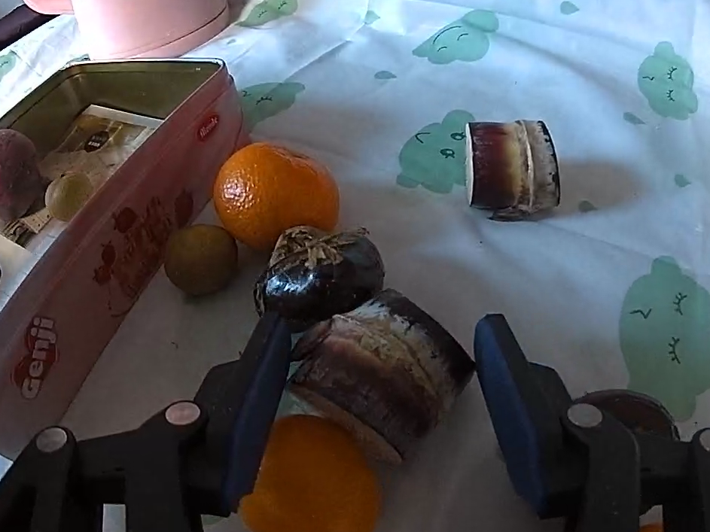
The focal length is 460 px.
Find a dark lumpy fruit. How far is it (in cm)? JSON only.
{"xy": [316, 273], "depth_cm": 13.0}
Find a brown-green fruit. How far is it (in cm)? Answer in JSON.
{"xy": [202, 259], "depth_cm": 15.7}
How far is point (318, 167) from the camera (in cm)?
16.9
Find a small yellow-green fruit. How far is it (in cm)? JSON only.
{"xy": [66, 192], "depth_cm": 19.0}
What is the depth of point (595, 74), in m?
0.260
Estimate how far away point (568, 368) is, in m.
0.135
